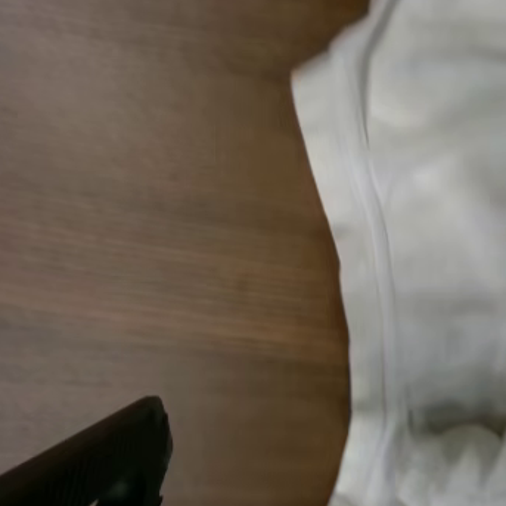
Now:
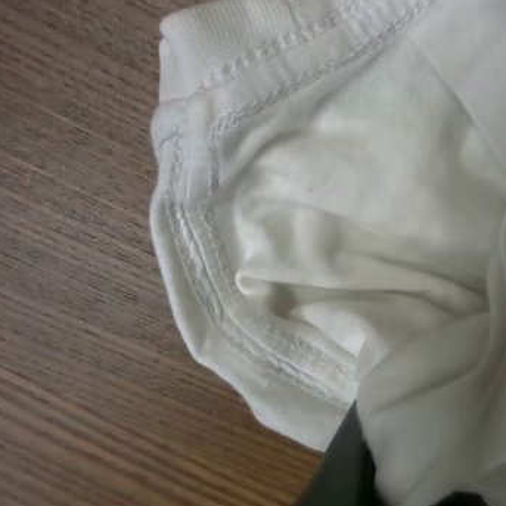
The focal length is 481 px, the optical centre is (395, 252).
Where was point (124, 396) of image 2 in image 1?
out of view
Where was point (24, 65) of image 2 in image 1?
out of view
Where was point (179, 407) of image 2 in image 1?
out of view
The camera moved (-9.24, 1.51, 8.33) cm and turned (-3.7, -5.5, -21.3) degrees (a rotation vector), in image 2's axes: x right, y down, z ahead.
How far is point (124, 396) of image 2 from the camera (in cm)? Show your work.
In image 1: out of view, so can't triangulate
Depth: about 13.4 cm
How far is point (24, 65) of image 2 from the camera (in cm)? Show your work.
In image 1: out of view, so can't triangulate
Depth: about 10.3 cm
